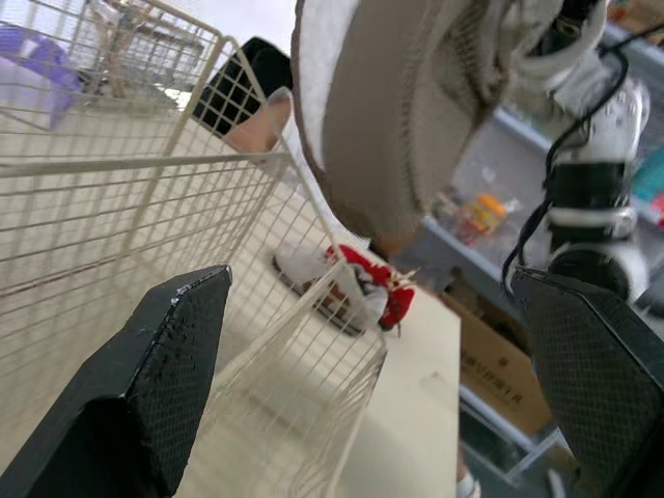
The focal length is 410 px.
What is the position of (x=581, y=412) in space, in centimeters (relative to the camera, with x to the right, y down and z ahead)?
(4.5, 3.0, 7.3)

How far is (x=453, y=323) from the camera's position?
74.2cm

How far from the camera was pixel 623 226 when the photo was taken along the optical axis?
31.6 cm

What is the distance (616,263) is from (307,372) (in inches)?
11.16

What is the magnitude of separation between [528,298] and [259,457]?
27.2cm

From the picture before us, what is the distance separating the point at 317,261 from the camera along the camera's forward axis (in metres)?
0.52

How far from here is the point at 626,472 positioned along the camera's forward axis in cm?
6.3

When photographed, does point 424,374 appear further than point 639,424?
Yes

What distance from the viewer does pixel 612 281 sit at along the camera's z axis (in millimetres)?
302

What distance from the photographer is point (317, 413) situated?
37.0 centimetres

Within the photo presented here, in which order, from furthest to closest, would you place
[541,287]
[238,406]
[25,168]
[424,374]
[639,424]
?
[424,374]
[238,406]
[25,168]
[541,287]
[639,424]

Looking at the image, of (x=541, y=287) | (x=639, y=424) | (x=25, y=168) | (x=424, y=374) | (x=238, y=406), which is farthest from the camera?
(x=424, y=374)

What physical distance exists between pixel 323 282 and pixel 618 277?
0.22 metres

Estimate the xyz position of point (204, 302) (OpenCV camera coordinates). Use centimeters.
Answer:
(-2.6, 1.1, 8.4)

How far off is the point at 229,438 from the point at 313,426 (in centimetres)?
8.1

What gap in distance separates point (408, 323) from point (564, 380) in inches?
22.76

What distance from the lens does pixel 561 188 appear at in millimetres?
333

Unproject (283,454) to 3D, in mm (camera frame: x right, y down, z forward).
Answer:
(-38, 161, 315)

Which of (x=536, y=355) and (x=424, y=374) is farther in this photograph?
(x=424, y=374)

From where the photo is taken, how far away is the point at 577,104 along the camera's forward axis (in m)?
0.30

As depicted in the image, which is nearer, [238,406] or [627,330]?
[627,330]

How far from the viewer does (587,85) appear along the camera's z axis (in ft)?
0.96
